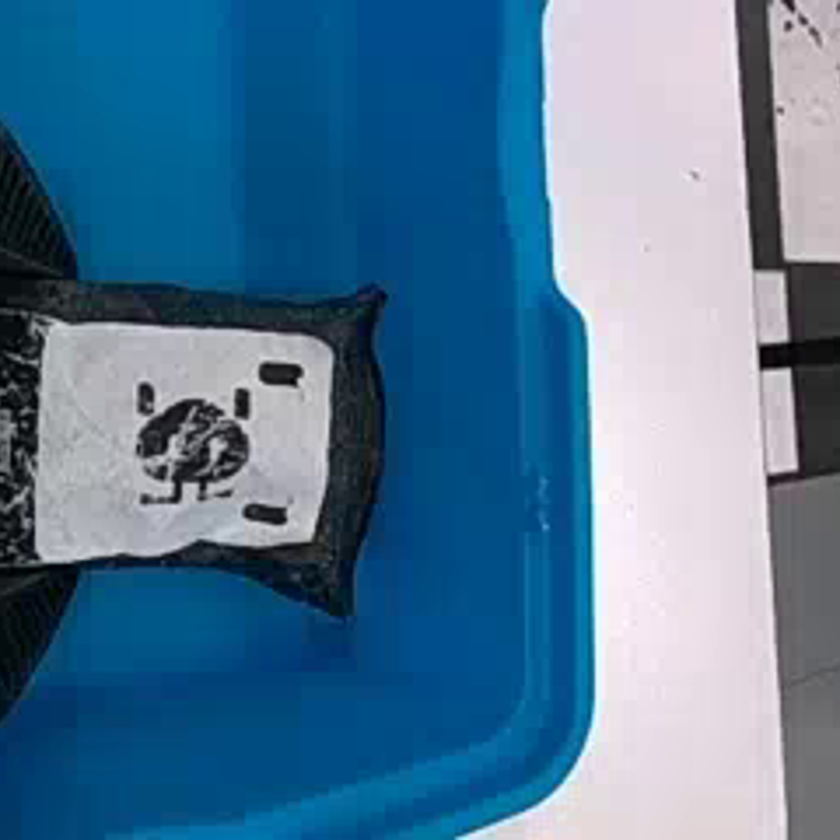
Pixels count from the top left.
How wide must the gripper open to fit around the white label at 183,425 (cm)? A rough figure will do. Return JSON.
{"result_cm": 7}

